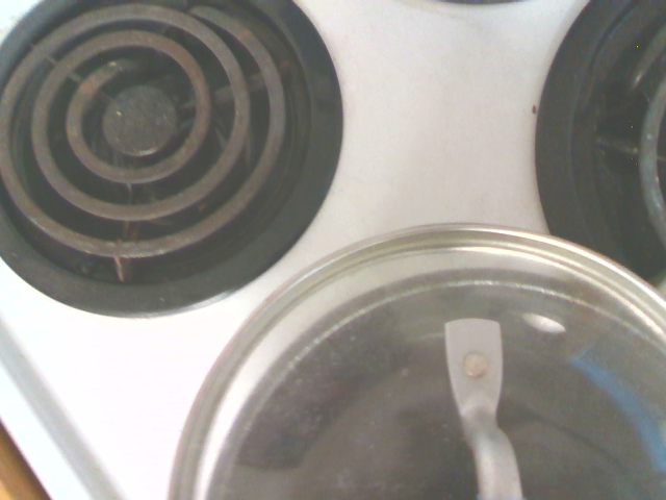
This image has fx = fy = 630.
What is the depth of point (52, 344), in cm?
28.6
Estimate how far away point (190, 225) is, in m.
0.285
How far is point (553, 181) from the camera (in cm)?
27.9
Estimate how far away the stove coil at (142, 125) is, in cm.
28.9
